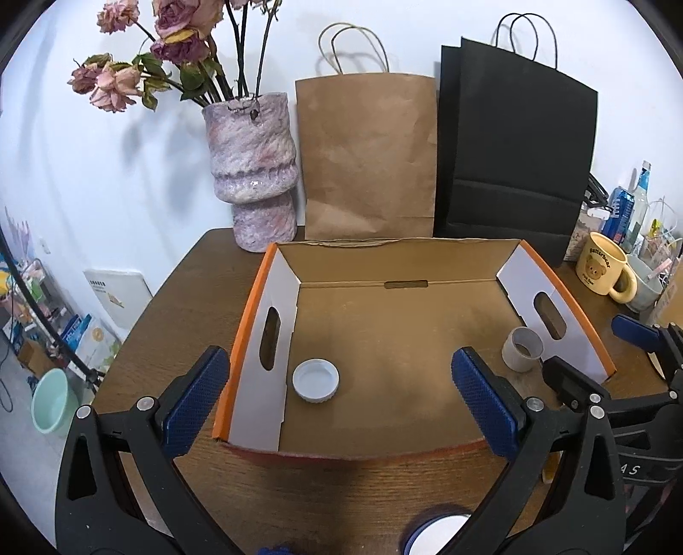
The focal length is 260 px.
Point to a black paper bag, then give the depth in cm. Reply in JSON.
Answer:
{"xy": [517, 150], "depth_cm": 26.7}

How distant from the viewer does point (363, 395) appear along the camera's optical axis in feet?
0.709

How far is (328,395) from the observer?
203mm

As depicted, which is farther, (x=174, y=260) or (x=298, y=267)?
(x=174, y=260)

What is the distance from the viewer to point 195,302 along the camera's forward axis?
1.046 feet

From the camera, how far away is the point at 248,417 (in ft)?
0.509

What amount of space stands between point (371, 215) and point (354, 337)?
0.195 meters

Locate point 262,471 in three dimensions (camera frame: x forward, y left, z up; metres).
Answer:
(0.159, 0.062, -0.162)

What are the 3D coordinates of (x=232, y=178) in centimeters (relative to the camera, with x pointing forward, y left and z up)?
(31.8, 14.5, 12.4)

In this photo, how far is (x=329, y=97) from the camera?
1.030 feet

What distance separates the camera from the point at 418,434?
0.182 meters

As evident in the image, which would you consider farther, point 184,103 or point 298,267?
point 184,103

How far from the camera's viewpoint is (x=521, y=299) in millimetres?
276

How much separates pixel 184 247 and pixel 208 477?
0.537 meters

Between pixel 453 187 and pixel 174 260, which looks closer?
pixel 453 187

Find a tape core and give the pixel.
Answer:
(522,349)

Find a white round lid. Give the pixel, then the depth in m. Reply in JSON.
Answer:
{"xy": [316, 380], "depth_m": 0.214}

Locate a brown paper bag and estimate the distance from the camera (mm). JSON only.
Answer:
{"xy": [367, 154], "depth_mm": 345}

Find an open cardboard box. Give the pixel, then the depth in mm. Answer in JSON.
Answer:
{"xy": [265, 342], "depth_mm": 217}

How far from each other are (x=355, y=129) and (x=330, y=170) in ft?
0.243

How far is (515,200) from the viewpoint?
308 millimetres

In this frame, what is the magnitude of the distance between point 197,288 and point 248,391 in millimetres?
233
